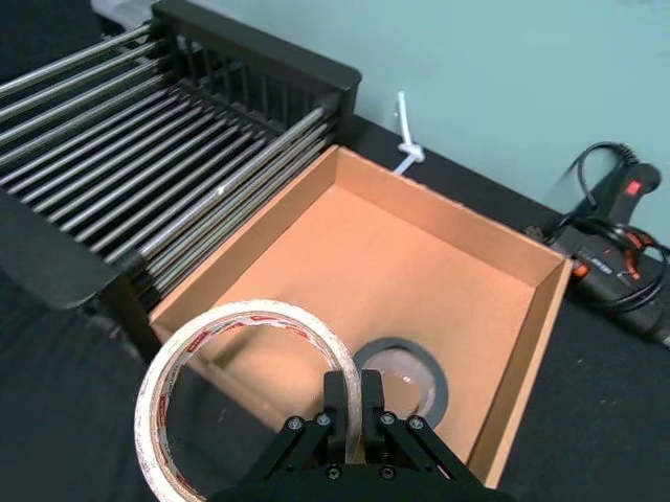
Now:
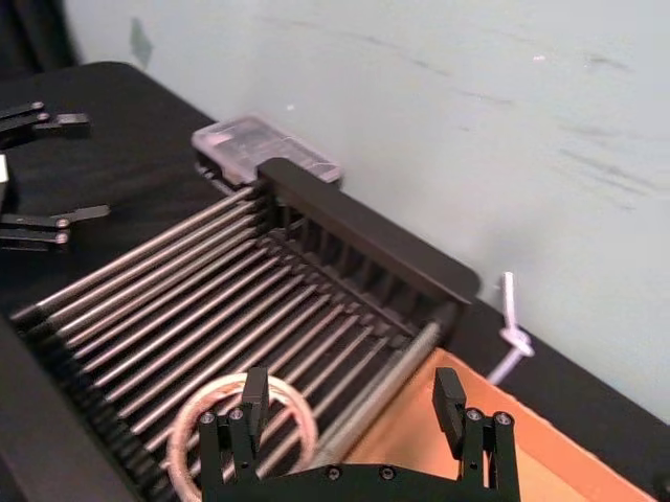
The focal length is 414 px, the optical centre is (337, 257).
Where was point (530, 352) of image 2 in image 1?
[421, 157]
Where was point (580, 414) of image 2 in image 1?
[464, 199]
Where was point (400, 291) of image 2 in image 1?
[298, 108]
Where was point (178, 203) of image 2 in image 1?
hidden
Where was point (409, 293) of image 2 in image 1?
[304, 104]
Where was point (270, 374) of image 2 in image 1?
[184, 185]
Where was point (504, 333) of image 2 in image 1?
[400, 146]
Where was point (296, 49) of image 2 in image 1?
out of view
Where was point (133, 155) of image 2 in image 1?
[33, 33]
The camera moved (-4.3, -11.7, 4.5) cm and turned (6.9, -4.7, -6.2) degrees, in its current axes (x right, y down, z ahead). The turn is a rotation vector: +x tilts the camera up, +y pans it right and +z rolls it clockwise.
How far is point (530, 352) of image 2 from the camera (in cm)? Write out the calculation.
In image 1: (421, 157)
Lens distortion: small
Corrected for the turn = (421, 157) rotated by (-6.9, 4.7, 6.2) degrees = (463, 218)
Shift in y = 218 − 352 = -134 px
Pixels from centre = 218 − 257 = -39 px
Depth = (focal length × move down − pixels from centre × move ahead) / shift = (414 × (-11.7) − (-39) × 4.5) / (-134) = (-4843.8 − (-175.5)) / (-134) = -4668.3 / (-134) = 34.8 cm
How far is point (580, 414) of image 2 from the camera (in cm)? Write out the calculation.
In image 1: (464, 199)
Lens distortion: small
Corrected for the turn = (464, 199) rotated by (-6.9, 4.7, 6.2) degrees = (504, 264)
Shift in y = 264 − 414 = -150 px
Pixels from centre = 264 − 257 = 7 px
Depth = (focal length × move down − pixels from centre × move ahead) / shift = (414 × (-11.7) − 7 × 4.5) / (-150) = (-4843.8 − 31.5) / (-150) = -4875.3 / (-150) = 32.5 cm
